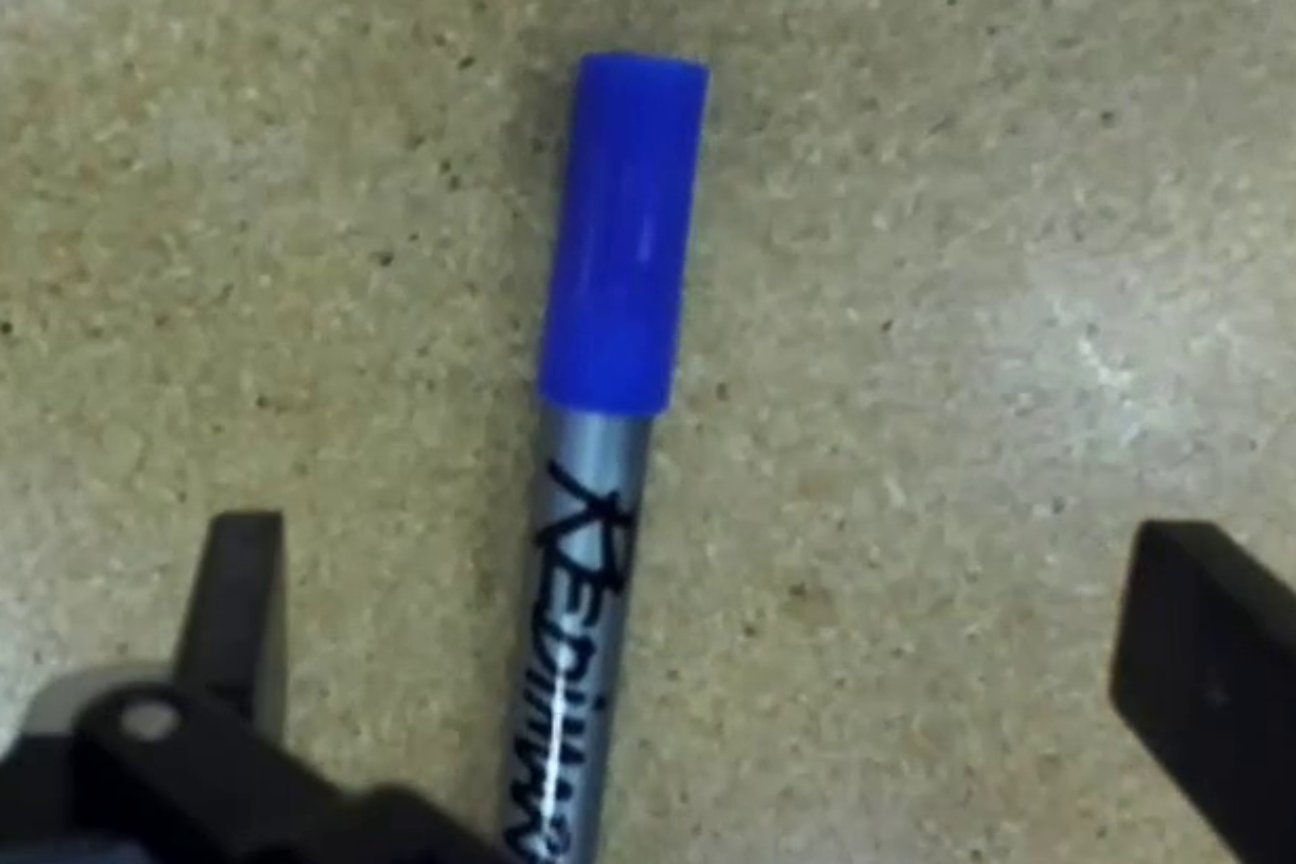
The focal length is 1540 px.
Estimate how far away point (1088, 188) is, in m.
0.228
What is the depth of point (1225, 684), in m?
0.139
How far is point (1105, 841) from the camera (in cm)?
25.3
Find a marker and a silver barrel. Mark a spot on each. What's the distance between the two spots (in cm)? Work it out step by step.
Marker: pixel (606, 354), depth ≈ 20.9 cm
Silver barrel: pixel (588, 444), depth ≈ 21.2 cm
Gap in the image plane ≈ 1.3 cm
Depth gap = 21.2 − 20.9 = 0.3 cm
Total distance = √(gap in the image plane² + depth gap²) = √(1.3² + 0.3²) = 1.3 cm
